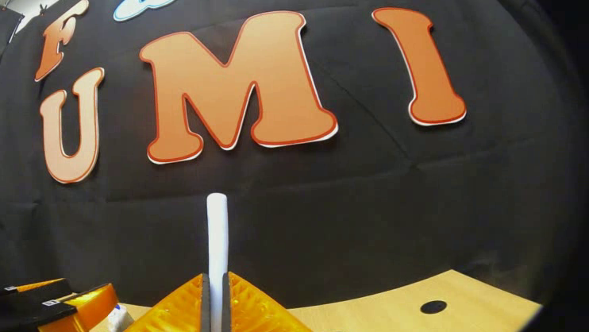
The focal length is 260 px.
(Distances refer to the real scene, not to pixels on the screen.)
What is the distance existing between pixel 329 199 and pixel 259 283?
0.741ft

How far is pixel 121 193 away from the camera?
0.43 meters

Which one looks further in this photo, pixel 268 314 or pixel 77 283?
pixel 77 283

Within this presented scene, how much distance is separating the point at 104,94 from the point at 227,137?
0.32 m

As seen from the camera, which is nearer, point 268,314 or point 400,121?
point 268,314

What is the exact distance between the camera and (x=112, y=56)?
1.419 feet

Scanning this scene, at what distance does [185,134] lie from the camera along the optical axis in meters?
0.42

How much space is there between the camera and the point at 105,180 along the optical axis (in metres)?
0.42

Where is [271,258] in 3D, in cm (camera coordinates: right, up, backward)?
(-3.4, -19.3, -44.1)

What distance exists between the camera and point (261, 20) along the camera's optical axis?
0.43m

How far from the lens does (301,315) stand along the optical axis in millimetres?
436

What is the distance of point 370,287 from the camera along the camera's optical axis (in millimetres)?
463

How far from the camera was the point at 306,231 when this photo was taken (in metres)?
0.44

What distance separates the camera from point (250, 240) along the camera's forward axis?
437 millimetres

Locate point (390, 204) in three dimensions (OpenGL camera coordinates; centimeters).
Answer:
(18.3, -7.8, -44.7)

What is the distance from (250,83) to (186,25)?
231 millimetres

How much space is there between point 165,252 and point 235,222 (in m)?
0.17

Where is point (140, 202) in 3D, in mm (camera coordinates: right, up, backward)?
(-297, -84, -427)

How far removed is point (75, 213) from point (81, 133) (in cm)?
22.7

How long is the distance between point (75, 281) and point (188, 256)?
38.3cm

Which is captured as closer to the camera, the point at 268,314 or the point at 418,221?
the point at 268,314
